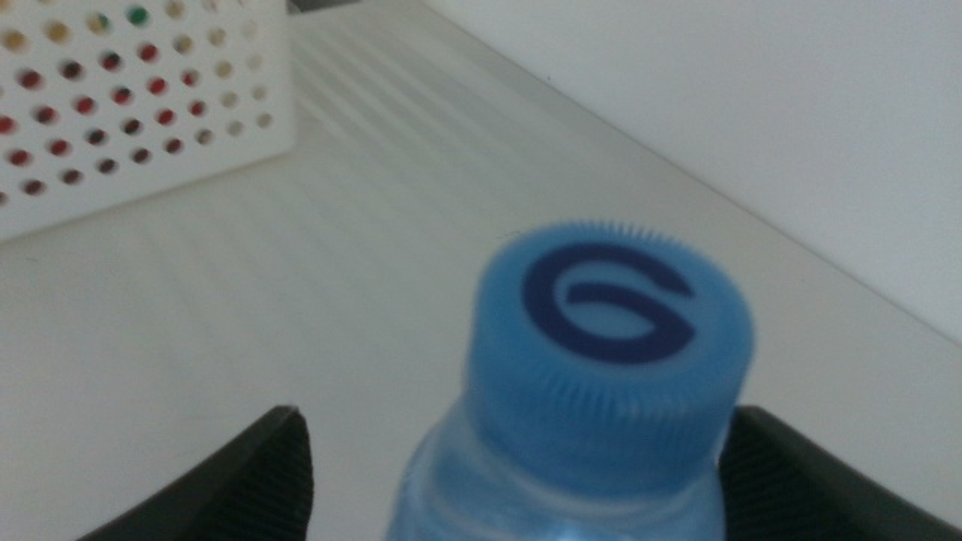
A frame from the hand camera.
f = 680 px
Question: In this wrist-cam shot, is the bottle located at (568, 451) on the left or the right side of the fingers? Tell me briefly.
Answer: Easy: right.

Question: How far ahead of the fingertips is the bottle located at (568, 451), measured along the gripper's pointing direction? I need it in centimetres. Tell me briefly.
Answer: Around 11 cm forward.

